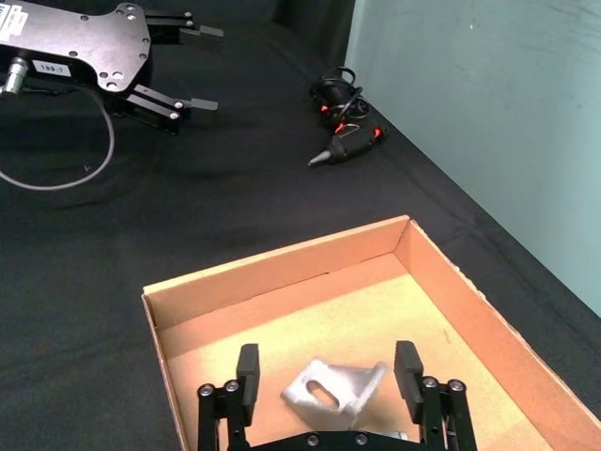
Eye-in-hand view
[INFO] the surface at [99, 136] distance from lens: 0.361 m
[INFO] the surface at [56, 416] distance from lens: 0.193 m
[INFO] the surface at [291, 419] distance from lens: 0.212 m
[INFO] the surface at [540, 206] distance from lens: 0.610 m
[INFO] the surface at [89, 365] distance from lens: 0.214 m
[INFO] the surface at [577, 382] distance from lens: 0.263 m
